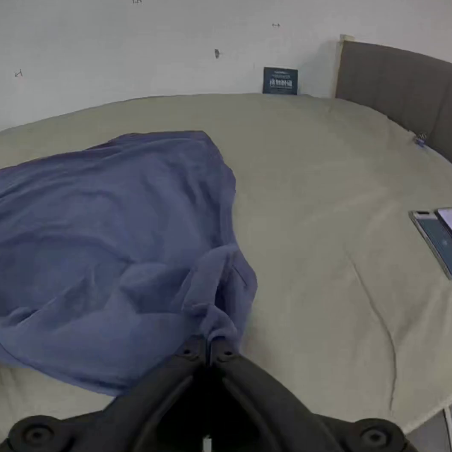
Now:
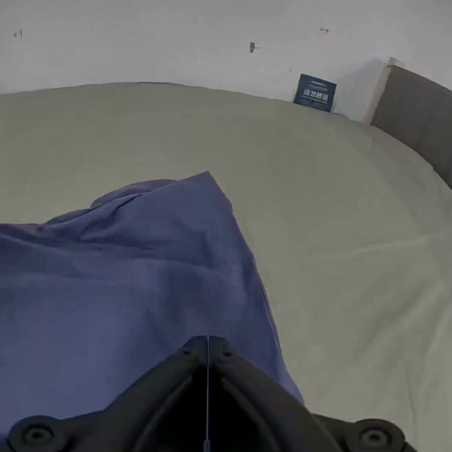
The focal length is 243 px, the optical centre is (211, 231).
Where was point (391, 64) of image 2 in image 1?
[342, 40]
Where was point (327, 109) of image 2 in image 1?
[293, 93]
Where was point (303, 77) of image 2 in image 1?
[266, 70]
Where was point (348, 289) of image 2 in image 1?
[281, 189]
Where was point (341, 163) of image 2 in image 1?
[290, 125]
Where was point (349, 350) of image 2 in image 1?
[281, 219]
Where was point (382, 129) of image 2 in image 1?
[344, 99]
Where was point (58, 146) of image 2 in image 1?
[75, 146]
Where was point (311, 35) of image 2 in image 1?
[265, 32]
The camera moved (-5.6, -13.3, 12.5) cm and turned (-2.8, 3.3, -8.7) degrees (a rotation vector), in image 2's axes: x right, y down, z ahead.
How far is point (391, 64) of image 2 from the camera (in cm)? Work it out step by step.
Match in image 1: (342, 40)
Lens distortion: too large to triangulate
Depth by eye ≈ 68.3 cm
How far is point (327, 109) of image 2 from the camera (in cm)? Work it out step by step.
Match in image 1: (293, 93)
Lens distortion: too large to triangulate
Depth by eye ≈ 91.1 cm
